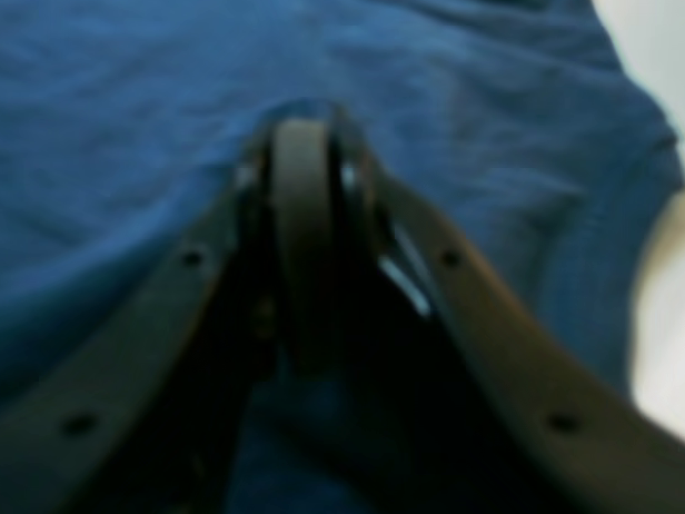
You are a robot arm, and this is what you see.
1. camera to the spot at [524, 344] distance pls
about 6.8 cm
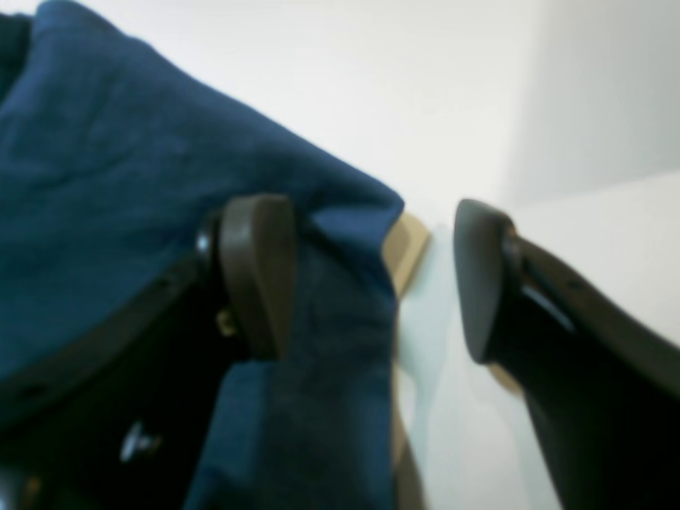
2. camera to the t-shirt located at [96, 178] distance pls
about 11.5 cm
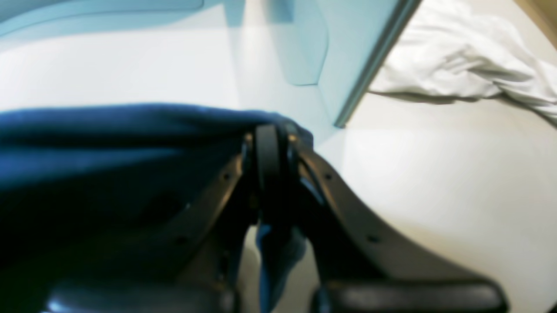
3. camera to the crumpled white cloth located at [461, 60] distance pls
about 45.1 cm
